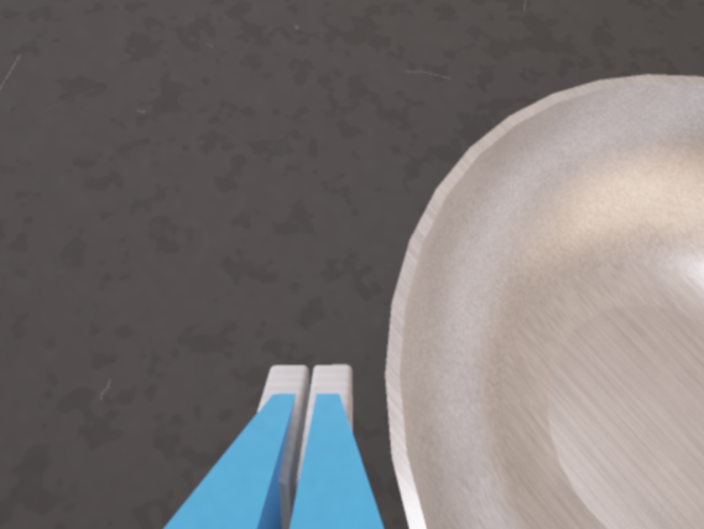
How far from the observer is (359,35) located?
8.68 inches

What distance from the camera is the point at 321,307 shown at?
0.565ft

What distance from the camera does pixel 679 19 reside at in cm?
24.4

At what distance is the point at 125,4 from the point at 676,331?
0.232 m

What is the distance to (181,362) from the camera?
0.529 ft

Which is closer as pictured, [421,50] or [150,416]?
[150,416]

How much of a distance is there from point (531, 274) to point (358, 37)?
11.8 centimetres

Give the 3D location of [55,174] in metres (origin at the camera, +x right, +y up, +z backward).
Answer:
(-0.097, 0.030, -0.182)

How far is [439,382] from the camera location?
14.5 centimetres

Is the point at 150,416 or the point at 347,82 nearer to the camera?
the point at 150,416

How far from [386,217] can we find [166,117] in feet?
0.281

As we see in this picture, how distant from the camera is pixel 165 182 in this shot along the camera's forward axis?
18.5 cm

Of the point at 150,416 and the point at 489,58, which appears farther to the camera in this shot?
the point at 489,58

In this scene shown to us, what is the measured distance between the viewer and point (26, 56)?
0.200 metres

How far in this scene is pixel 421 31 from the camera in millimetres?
225

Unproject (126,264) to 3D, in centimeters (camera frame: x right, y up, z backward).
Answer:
(-7.0, 0.0, -17.2)

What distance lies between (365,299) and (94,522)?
95 millimetres

